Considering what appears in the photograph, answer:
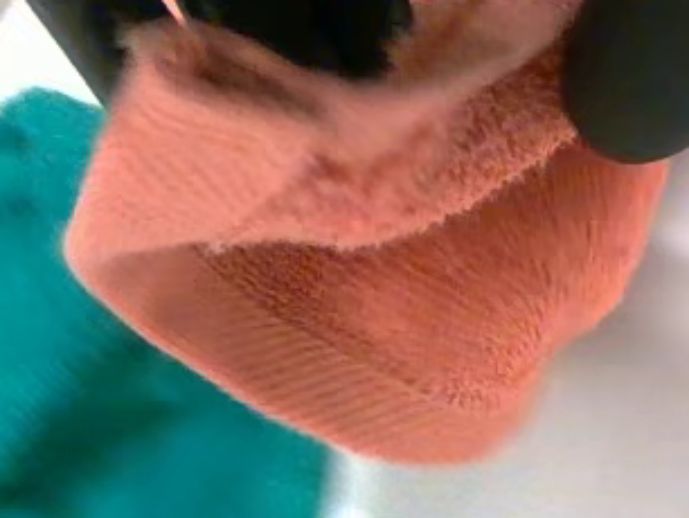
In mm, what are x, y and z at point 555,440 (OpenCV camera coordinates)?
(44, 38, 185)

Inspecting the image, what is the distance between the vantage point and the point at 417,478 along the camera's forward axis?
0.665 feet

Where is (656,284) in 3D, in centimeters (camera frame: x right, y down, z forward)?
(6.5, 0.5, 18.0)

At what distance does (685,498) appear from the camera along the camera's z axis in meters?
0.163

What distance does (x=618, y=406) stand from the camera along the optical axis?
0.178 metres

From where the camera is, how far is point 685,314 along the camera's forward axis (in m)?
0.175

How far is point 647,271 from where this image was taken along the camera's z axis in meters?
0.182

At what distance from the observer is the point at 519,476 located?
188 millimetres

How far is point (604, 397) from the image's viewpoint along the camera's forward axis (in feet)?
0.592

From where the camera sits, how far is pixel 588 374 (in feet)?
0.606

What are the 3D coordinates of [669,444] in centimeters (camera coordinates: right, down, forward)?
(6.3, 3.6, 16.8)

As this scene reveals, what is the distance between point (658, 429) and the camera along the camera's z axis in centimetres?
17.1
